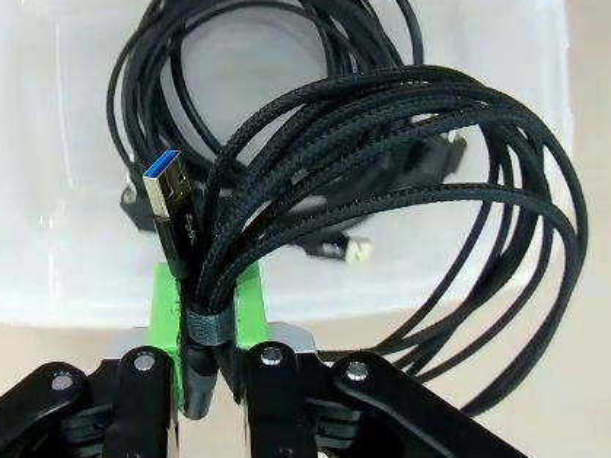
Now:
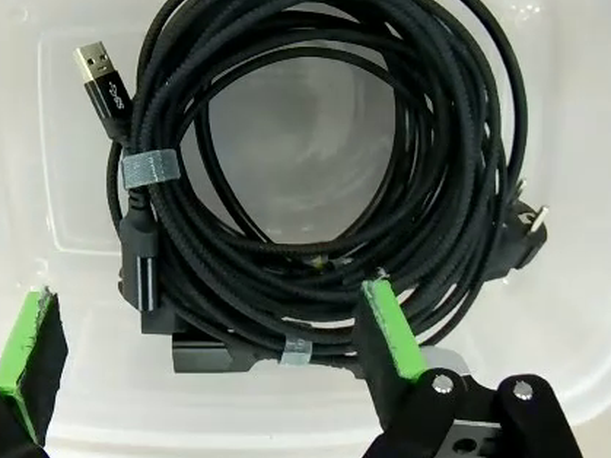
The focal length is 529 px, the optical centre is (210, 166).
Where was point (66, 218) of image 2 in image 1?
[78, 164]
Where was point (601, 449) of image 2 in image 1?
[589, 388]
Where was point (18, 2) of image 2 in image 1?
out of view
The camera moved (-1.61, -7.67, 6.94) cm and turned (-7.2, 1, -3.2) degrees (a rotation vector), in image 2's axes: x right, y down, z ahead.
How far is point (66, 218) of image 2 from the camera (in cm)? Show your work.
In image 1: (78, 164)
Lens distortion: small
Corrected for the turn = (78, 164) rotated by (7.2, -1, 3.2) degrees = (69, 89)
Parallax in y = 89 − 218 = -129 px
Pixels from centre = 89 − 166 = -77 px
Depth = (focal length × move down − pixels from centre × move ahead) ÷ parallax = (529 × (-7.67) − (-77) × 6.94) ÷ (-129) = (-4057.43 − (-534.38)) ÷ (-129) = -3523.05 ÷ (-129) = 27.3 cm
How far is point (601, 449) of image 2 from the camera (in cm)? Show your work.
In image 1: (589, 388)
Lens distortion: too large to triangulate
Depth by eye ≈ 32.8 cm
